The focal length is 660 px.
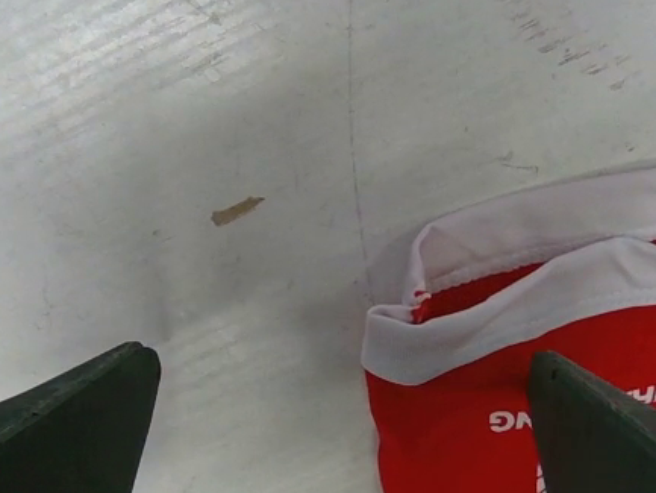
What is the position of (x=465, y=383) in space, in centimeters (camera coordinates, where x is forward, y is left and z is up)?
(16.2, -3.5, -3.4)

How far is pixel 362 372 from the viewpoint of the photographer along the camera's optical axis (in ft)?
0.547

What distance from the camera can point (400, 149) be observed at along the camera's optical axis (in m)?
0.146

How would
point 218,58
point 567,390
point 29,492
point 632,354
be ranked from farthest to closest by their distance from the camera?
point 632,354 > point 218,58 > point 567,390 > point 29,492

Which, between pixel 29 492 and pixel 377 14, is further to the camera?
pixel 377 14

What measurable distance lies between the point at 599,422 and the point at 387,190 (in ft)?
0.231

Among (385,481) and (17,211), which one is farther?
(385,481)

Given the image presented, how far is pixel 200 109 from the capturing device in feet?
0.465

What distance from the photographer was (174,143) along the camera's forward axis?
0.144m

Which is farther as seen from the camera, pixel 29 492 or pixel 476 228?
pixel 476 228

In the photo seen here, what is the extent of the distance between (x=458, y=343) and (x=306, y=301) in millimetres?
38

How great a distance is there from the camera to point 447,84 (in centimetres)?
14.1

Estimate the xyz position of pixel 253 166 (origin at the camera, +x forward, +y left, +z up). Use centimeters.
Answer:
(14.6, 1.6, 1.7)

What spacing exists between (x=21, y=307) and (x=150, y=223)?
3.8 cm

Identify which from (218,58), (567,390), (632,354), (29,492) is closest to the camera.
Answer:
(29,492)

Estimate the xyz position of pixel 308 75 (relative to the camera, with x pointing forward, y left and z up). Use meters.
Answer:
(0.140, 0.004, 0.036)

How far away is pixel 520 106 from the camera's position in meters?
0.143

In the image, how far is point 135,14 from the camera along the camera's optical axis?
0.135 meters

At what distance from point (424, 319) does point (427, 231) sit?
0.022 meters

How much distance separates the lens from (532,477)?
0.559ft

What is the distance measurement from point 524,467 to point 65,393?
0.389 ft

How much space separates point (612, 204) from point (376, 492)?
10.0 cm

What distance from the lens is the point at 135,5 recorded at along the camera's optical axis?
0.441 feet
